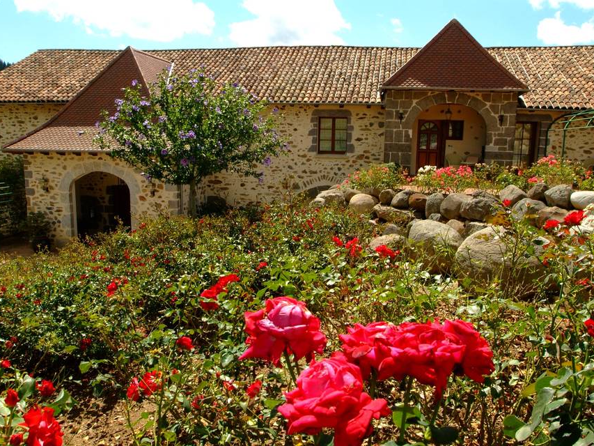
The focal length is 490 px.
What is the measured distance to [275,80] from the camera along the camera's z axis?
50.1ft

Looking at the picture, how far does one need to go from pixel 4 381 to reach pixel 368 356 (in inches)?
106

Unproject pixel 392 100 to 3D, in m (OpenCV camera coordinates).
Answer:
(2.67, -3.44, 13.78)

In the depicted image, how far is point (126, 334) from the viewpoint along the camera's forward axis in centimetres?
369

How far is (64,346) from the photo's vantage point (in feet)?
13.3

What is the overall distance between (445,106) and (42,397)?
48.3 ft

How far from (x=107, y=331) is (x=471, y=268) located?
3.60 meters

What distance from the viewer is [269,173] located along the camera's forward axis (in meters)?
15.2

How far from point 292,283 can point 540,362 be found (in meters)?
1.71

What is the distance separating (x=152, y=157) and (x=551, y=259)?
925 centimetres

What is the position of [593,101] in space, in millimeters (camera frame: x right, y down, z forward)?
(8188, -3354, 13508)

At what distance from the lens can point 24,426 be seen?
1.70 metres

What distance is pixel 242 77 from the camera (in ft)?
51.4

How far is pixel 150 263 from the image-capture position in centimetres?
549

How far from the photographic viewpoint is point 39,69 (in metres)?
17.1

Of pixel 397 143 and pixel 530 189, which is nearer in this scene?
pixel 530 189

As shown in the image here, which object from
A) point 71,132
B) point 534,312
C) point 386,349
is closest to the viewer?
point 386,349

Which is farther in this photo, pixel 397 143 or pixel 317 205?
pixel 397 143

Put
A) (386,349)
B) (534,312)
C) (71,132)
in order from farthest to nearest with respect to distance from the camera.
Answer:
(71,132), (534,312), (386,349)

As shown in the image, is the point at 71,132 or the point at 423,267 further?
the point at 71,132

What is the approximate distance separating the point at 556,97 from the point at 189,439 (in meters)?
14.6

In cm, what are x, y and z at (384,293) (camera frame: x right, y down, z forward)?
(50, 40, 280)

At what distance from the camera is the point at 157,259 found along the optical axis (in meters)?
5.95
